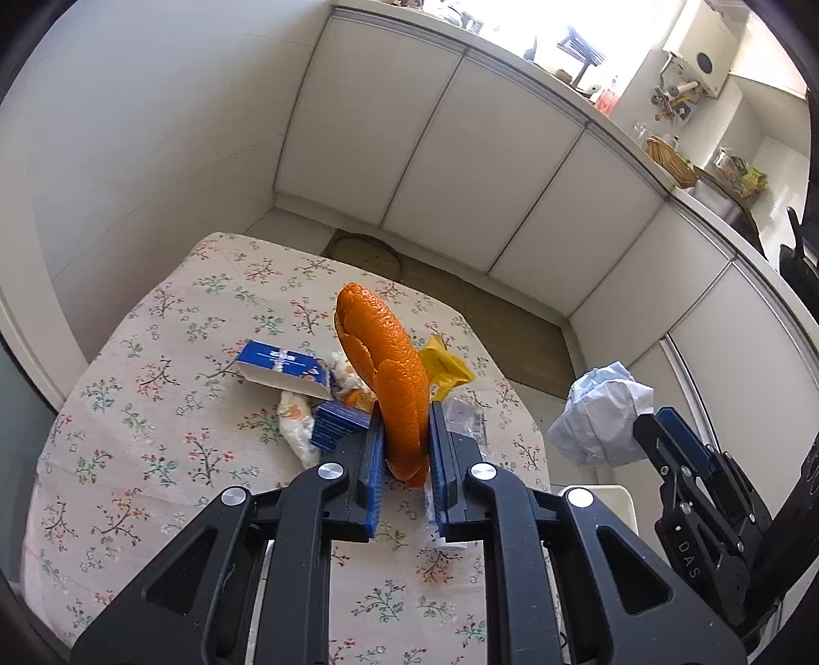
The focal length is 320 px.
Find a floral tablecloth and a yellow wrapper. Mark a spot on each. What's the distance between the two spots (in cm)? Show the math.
Floral tablecloth: at (154, 399), depth ≈ 24.6 cm
Yellow wrapper: at (443, 371), depth ≈ 39.3 cm
Gap in the image plane ≈ 31.1 cm
Depth gap = 39.3 − 24.6 = 14.7 cm
Distance = √(gap in the image plane² + depth gap²) = √(31.1² + 14.7²) = 34.4 cm
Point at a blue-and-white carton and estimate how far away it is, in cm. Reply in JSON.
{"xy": [284, 369], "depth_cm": 29.9}
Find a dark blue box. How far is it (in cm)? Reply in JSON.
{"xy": [336, 422], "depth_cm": 26.1}
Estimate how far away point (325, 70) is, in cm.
63.9
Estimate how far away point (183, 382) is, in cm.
27.5
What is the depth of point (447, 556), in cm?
27.2
